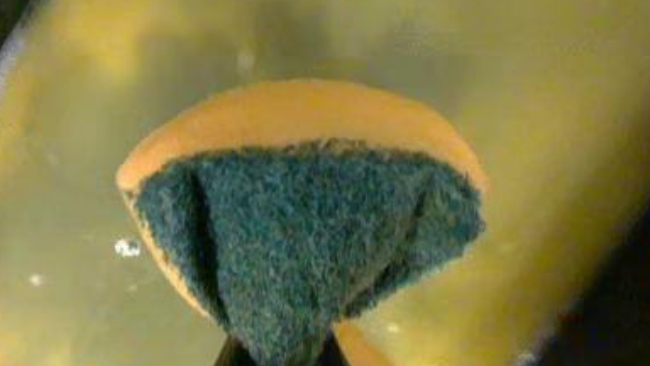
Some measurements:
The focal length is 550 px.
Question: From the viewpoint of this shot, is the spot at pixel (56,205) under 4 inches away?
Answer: No

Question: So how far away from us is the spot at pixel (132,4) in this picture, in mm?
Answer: Roughly 142 millimeters.

